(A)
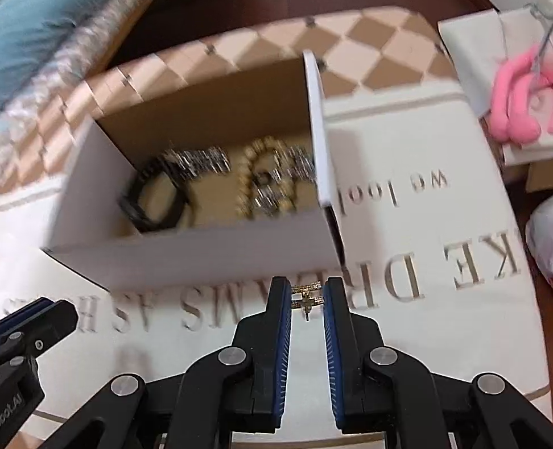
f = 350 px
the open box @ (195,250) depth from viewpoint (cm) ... 18.1
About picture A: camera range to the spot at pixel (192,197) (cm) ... 26.5
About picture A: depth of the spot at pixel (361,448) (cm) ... 15.5
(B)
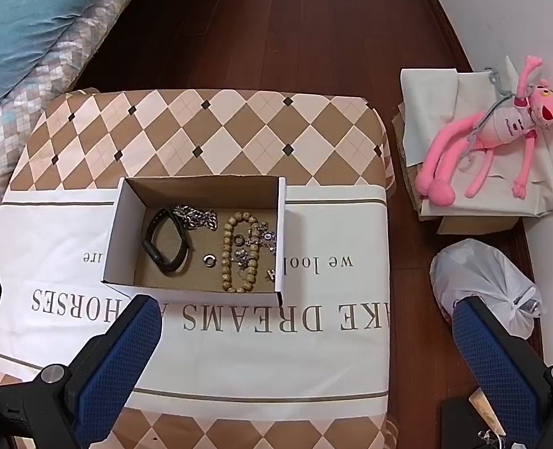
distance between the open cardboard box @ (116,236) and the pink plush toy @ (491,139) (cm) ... 79.6
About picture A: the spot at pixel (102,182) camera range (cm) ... 25.0
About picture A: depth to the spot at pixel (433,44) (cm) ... 28.5
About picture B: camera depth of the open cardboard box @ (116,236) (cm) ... 34.5
